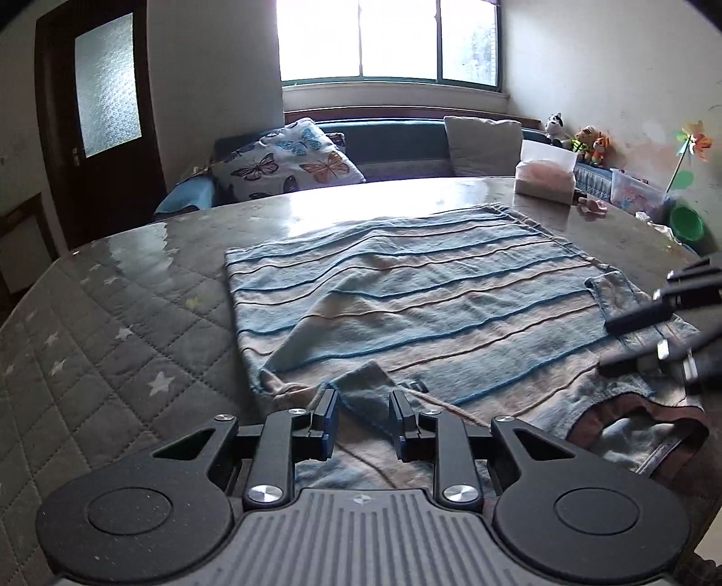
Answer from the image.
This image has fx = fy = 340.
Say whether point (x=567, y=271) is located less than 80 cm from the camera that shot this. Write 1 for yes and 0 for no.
1

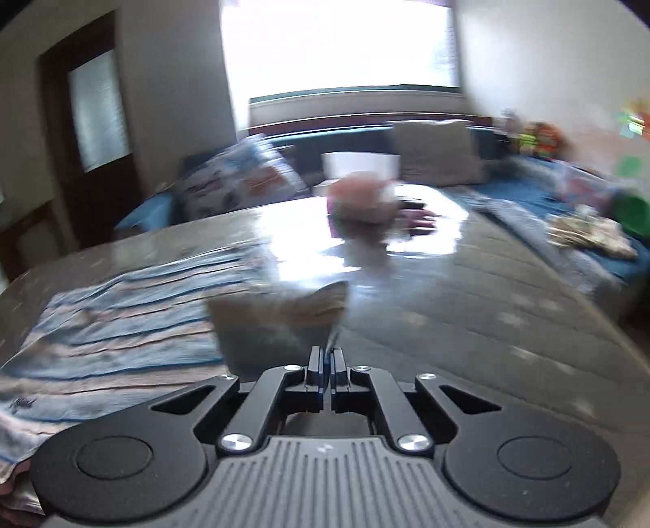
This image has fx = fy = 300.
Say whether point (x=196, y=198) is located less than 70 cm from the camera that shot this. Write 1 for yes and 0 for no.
0

